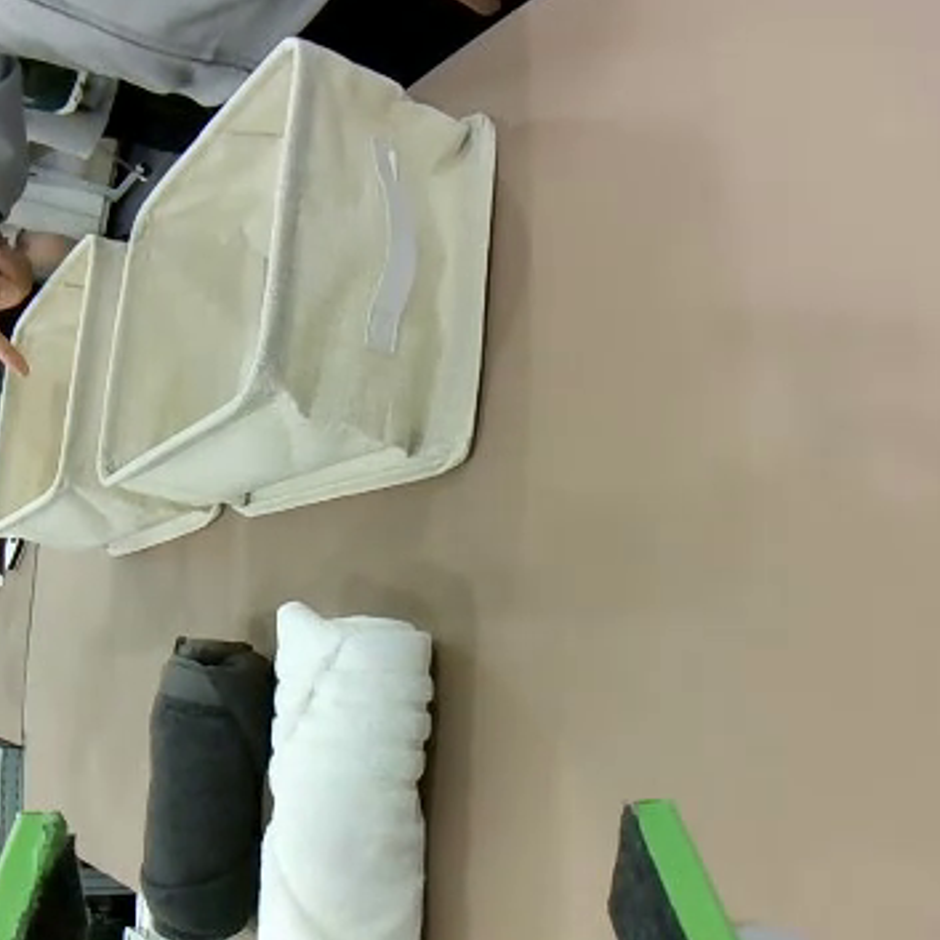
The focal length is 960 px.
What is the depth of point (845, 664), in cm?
31.3
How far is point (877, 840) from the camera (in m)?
0.291
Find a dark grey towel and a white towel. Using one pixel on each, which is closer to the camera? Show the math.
Dark grey towel: at (211, 722), depth ~ 61.3 cm
White towel: at (347, 837), depth ~ 45.9 cm
Compare the depths: 45.9 < 61.3
Answer: white towel
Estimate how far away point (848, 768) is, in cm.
30.7
